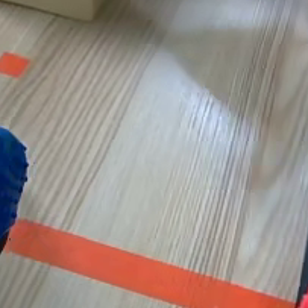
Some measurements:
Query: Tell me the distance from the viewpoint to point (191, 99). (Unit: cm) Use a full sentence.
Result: From where the picture was taken, point (191, 99) is about 38.3 cm away.
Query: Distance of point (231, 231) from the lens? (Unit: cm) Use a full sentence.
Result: Along the camera's viewing axis, point (231, 231) is 32.4 cm out.
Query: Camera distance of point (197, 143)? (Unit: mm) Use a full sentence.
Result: Point (197, 143) has a depth from the camera of 360 mm.
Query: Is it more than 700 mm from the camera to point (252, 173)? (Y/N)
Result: N
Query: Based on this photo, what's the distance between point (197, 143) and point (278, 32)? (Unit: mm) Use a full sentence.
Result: A straight line from point (197, 143) to point (278, 32) would be 125 mm long.
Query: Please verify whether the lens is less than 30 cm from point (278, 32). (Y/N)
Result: N
